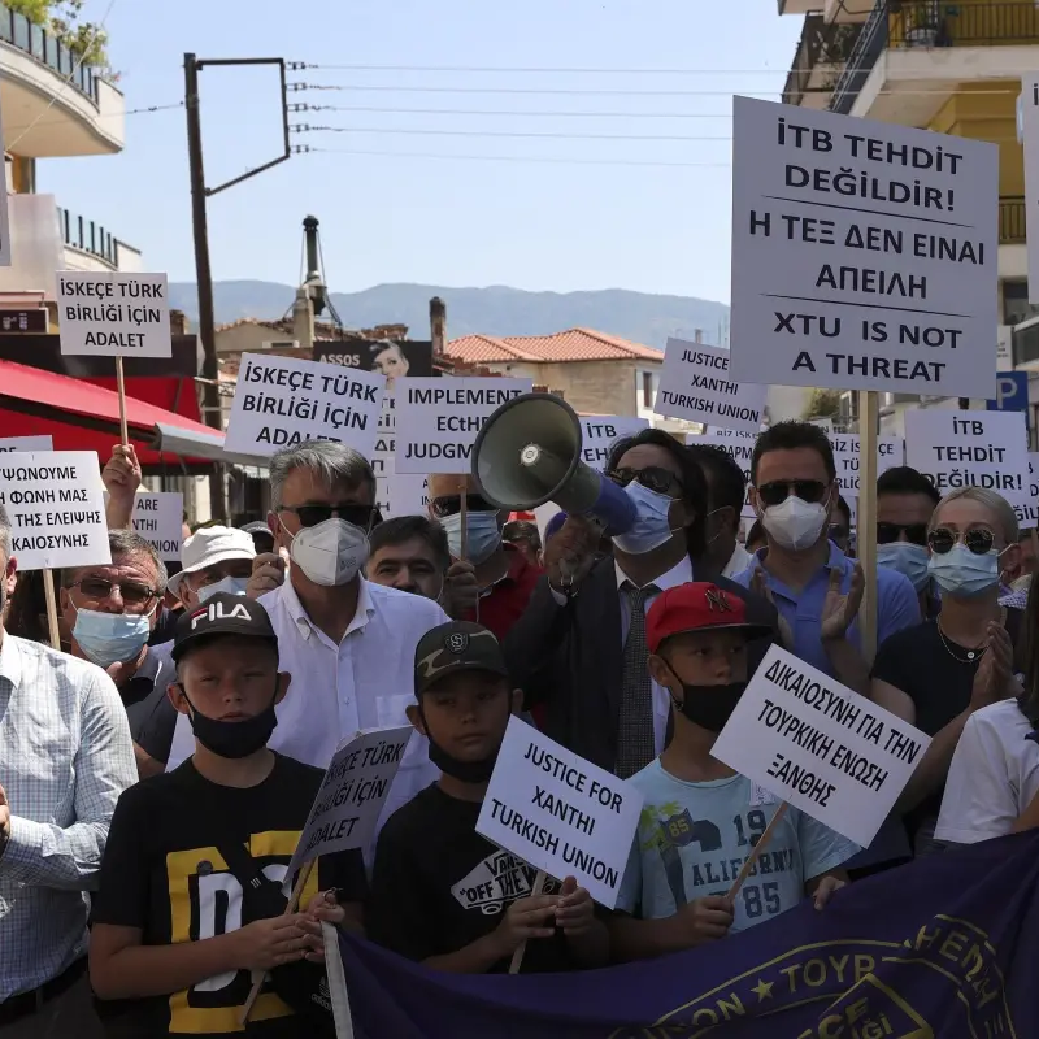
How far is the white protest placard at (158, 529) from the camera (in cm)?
836.7
